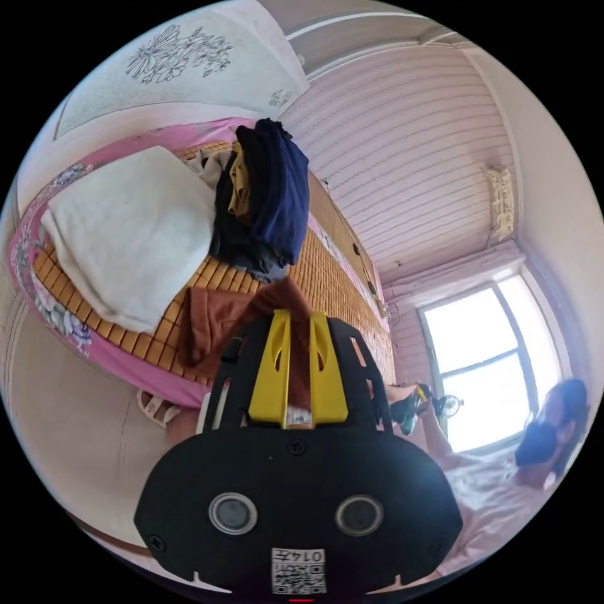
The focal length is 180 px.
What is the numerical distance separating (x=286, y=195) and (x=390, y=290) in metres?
3.458

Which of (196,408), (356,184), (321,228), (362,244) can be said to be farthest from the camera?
(362,244)

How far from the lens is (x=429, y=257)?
2.813 meters

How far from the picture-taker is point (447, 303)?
2764mm

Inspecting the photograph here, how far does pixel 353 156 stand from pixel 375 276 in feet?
5.971

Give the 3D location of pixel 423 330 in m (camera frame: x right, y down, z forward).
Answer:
(2.146, 0.398, 2.744)

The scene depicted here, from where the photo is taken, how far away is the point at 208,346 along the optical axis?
1.314ft

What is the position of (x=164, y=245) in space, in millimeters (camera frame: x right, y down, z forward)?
(-291, -131, 288)

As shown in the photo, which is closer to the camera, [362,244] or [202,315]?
[202,315]

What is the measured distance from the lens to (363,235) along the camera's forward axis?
2.731 metres

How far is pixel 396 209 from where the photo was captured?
2249 mm

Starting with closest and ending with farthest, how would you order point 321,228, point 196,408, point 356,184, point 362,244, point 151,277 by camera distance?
point 151,277 → point 196,408 → point 321,228 → point 356,184 → point 362,244

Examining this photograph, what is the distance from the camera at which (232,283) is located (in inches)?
21.60

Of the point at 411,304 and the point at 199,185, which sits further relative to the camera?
the point at 411,304

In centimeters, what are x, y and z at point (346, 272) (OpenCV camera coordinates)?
(38.6, -32.8, 155.3)

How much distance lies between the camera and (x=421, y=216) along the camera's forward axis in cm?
224.4

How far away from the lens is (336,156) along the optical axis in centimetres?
179.9

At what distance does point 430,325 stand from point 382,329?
1603mm

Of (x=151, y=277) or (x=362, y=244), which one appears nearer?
(x=151, y=277)

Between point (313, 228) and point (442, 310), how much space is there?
3104mm

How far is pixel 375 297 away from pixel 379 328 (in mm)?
458

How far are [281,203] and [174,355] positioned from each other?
426mm

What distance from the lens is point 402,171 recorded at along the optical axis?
176.9 cm
